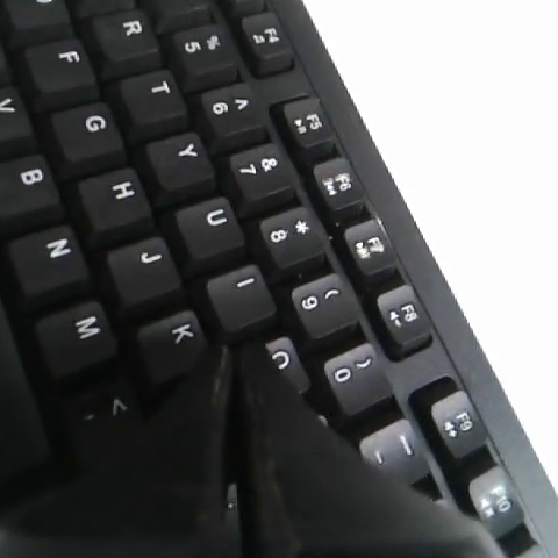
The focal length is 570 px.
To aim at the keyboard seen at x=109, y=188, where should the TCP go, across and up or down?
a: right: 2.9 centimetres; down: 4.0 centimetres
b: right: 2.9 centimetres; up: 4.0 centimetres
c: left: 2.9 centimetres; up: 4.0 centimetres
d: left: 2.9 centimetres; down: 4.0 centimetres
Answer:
c
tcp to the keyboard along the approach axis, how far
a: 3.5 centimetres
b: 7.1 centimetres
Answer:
a
